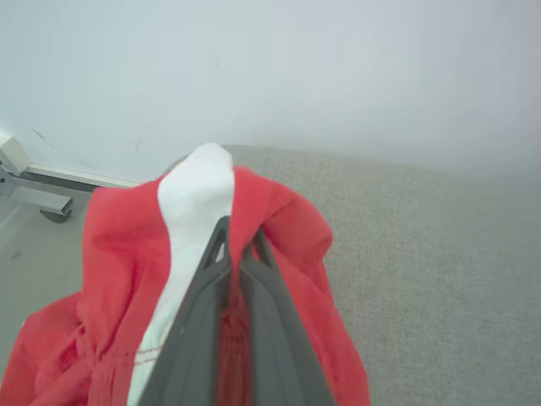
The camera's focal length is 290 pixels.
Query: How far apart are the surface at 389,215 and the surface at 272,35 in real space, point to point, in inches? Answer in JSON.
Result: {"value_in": 10.0}
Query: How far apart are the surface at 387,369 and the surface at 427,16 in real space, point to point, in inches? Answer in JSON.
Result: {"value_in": 13.7}
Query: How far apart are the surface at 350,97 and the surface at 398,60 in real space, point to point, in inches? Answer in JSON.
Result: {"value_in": 2.5}
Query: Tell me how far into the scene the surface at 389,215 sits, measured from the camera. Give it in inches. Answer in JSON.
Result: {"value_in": 12.0}
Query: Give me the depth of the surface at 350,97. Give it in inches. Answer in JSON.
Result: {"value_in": 15.5}
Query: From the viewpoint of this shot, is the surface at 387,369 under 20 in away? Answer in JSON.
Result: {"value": true}
